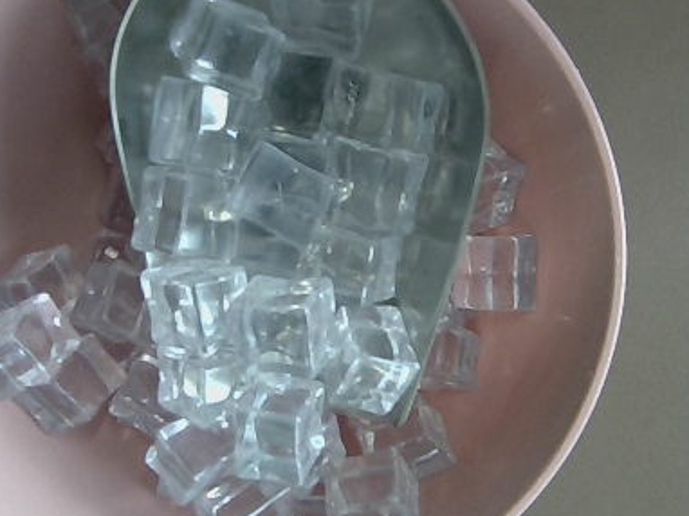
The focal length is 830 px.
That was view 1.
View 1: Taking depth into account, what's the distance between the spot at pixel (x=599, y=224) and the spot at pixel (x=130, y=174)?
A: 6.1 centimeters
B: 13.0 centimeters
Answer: B: 13.0 centimeters
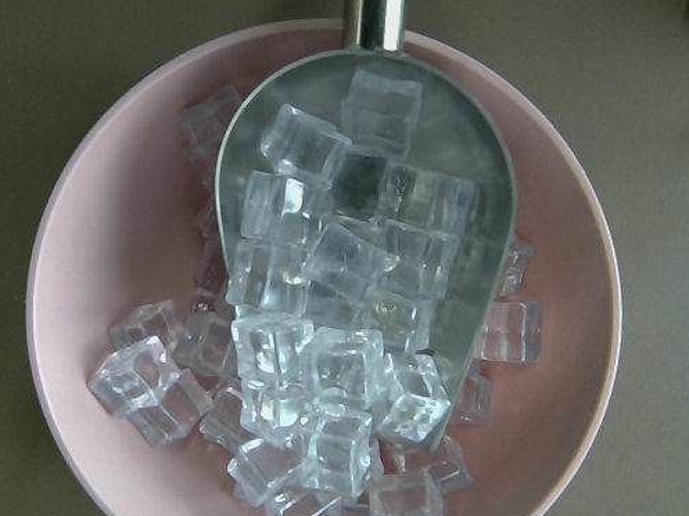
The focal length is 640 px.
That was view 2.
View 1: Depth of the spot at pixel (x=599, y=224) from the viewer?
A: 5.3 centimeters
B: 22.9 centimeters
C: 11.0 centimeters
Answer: B: 22.9 centimeters
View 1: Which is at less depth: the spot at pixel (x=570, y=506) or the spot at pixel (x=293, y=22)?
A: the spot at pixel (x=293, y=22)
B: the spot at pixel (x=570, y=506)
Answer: A: the spot at pixel (x=293, y=22)
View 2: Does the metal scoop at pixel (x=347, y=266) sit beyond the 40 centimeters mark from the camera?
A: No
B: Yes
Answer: A: No
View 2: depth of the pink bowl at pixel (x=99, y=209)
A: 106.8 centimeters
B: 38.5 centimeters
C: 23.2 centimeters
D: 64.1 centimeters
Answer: C: 23.2 centimeters
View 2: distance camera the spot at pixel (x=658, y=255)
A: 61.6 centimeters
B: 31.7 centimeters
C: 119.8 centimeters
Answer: B: 31.7 centimeters
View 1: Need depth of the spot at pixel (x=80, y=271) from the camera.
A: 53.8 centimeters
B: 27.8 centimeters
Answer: B: 27.8 centimeters
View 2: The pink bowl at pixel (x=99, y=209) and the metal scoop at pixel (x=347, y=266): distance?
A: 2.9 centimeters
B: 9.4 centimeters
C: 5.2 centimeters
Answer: B: 9.4 centimeters
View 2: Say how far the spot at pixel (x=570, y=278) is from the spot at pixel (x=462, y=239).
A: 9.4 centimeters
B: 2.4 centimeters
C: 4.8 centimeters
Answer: C: 4.8 centimeters
